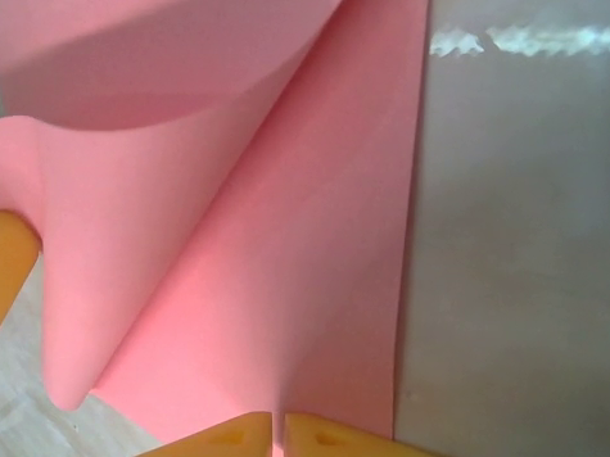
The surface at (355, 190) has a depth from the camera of 66 mm.
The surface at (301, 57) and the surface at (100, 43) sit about 42 mm from each other.
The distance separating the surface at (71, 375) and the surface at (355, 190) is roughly 86 mm.
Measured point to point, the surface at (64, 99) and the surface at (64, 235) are 30 mm apart.
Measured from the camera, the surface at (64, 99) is 97 mm away.
